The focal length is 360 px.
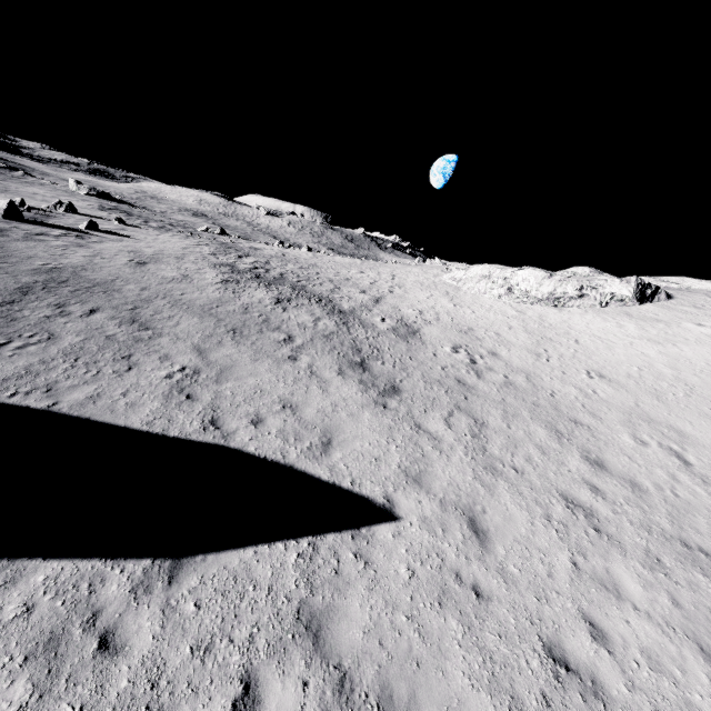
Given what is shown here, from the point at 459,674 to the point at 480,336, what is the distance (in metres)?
16.1

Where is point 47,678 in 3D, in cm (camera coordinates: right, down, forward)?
(-376, 393, 433)

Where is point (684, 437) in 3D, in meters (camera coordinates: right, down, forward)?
(11.15, 2.76, 12.03)

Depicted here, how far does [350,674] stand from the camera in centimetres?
496

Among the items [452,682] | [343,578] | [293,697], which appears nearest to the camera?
[293,697]

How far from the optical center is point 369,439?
988 cm

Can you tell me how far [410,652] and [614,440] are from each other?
10.0m

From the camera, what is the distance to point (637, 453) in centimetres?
1109

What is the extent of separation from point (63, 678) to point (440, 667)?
497cm

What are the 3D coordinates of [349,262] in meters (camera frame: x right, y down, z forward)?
(-0.71, -10.85, 41.59)

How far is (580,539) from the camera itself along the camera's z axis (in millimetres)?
7992

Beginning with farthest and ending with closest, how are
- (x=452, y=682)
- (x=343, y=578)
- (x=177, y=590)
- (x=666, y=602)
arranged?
(x=666, y=602)
(x=343, y=578)
(x=177, y=590)
(x=452, y=682)

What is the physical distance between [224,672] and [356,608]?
2.05m

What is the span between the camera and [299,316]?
1758cm

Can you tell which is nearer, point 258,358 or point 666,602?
point 666,602

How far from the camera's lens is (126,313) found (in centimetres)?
1319

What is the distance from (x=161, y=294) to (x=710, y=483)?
20.4 m

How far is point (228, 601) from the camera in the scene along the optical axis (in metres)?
5.51

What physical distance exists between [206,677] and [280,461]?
4.18m

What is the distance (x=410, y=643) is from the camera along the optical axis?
5480 mm

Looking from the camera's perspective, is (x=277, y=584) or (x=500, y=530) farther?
(x=500, y=530)

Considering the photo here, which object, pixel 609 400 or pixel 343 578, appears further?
pixel 609 400

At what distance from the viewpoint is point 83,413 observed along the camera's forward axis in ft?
27.3
